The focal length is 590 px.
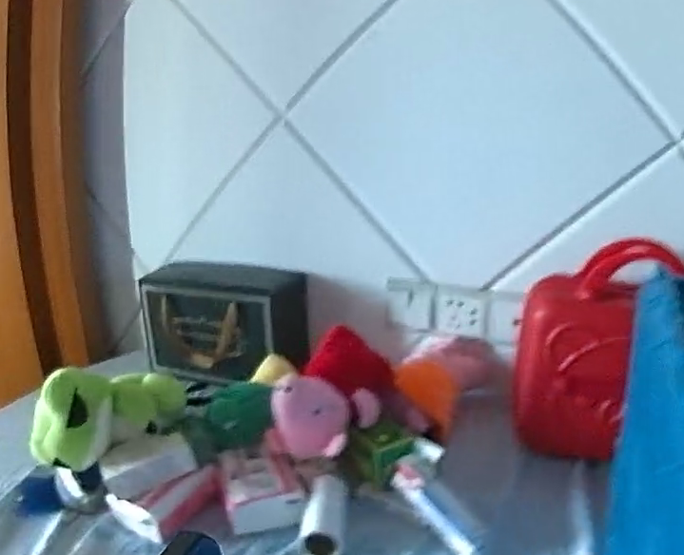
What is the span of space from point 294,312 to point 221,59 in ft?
1.452

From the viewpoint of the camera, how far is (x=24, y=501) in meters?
0.647

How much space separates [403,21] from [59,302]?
2.650 ft

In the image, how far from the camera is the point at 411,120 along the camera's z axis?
2.737 feet

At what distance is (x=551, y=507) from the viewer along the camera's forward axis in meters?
0.617

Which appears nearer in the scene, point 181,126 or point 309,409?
point 309,409

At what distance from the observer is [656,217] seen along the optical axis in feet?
2.387

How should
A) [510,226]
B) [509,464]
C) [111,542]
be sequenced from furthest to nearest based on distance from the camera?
[510,226] → [509,464] → [111,542]

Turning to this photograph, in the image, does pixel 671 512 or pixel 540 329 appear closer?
pixel 671 512

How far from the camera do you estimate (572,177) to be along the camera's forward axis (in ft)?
2.507

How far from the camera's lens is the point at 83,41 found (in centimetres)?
98.5

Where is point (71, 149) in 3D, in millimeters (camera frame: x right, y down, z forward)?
(-515, -250, 1008)

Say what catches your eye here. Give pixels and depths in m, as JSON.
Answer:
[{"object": "pink plush toy", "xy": [317, 415], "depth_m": 0.655}, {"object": "green plush frog", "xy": [93, 415], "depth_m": 0.611}, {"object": "red plastic case", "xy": [577, 363], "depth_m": 0.657}, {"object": "white roll", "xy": [324, 522], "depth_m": 0.579}, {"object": "dark box", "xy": [220, 315], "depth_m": 0.910}, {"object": "small green box", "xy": [381, 452], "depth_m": 0.649}]

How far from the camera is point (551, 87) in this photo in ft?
2.438

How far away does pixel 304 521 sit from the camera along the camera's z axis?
58.9cm

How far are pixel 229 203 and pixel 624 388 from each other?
0.689 m

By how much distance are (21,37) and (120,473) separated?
0.843 metres

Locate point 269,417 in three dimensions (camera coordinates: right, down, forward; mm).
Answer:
(-92, 170, 709)
